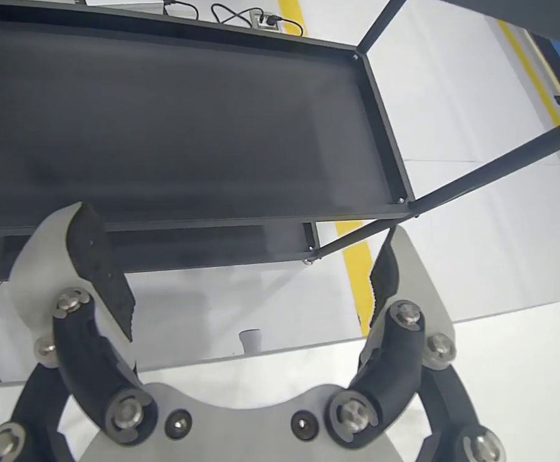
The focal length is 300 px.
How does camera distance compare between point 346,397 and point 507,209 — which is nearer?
point 346,397

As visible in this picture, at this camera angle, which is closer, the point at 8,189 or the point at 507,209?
the point at 8,189

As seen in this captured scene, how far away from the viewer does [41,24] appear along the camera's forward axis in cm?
41.0

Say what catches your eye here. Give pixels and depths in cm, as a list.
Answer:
- black shelf tray (134, 132): 42.2 cm

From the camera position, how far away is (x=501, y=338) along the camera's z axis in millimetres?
253

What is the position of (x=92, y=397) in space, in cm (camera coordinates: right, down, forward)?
(-4.0, 3.6, 6.1)

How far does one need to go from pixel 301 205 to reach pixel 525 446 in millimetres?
352

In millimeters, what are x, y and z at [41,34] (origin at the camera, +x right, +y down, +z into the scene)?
(-382, -317, 406)

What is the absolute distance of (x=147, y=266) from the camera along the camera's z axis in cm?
70.8

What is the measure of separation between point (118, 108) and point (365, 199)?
0.43 m

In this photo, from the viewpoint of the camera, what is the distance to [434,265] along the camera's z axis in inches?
43.57

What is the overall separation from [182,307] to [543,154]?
75.4 centimetres

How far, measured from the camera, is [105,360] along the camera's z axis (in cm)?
6.5

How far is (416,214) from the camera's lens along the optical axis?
536mm

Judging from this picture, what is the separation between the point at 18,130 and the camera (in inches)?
14.18

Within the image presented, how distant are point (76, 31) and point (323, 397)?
621 millimetres

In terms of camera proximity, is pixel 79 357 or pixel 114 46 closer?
pixel 79 357

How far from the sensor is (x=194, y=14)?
967mm
